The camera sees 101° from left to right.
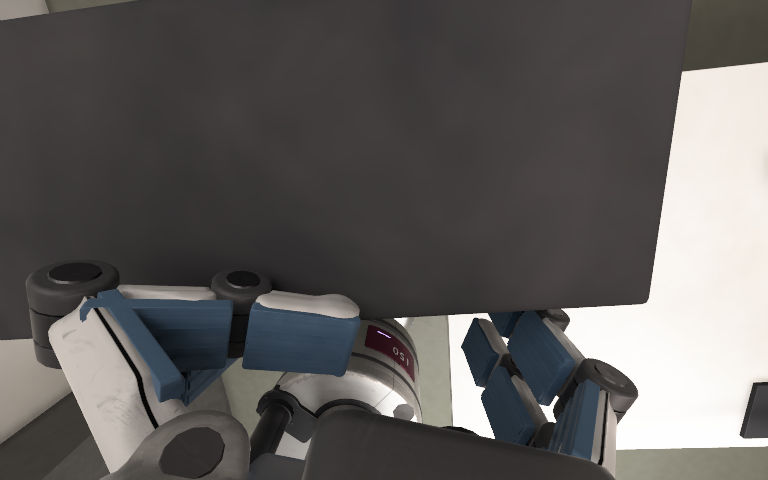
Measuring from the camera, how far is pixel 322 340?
0.276 ft

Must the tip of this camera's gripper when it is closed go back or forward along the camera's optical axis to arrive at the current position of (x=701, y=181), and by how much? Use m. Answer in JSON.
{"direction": "forward", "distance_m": 0.490}

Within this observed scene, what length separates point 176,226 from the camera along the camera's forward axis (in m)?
0.091

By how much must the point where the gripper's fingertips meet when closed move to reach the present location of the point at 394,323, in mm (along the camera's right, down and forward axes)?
(30, 195, 690)

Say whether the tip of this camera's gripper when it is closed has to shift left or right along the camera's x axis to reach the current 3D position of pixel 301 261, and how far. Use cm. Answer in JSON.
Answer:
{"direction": "left", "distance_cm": 2.2}

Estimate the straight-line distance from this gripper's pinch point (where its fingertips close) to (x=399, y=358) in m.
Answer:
0.619

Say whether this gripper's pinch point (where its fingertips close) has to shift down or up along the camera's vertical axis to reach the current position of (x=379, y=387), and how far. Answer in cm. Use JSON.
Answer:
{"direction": "down", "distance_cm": 26.1}

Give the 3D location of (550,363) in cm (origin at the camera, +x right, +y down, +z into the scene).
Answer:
(5.2, 3.9, 10.0)

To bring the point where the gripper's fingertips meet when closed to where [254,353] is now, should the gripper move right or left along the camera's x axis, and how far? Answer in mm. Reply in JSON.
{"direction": "left", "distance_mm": 31}

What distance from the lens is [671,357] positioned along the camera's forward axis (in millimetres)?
750

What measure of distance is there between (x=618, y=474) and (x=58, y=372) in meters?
2.792

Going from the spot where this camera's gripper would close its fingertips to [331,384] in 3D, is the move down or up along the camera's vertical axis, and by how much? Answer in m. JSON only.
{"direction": "down", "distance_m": 0.257}

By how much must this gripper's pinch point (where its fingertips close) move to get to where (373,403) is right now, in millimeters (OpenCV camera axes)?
(-18, 298, 479)

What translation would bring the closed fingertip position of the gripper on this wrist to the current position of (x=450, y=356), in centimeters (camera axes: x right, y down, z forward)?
(16.7, 26.3, 63.6)

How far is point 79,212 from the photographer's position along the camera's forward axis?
9.1 cm

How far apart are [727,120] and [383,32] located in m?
0.861

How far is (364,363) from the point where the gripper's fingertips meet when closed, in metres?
0.542

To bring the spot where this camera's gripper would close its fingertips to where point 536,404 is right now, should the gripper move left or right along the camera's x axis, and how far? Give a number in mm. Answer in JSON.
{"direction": "right", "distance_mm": 58}

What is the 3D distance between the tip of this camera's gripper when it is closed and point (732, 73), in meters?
0.843
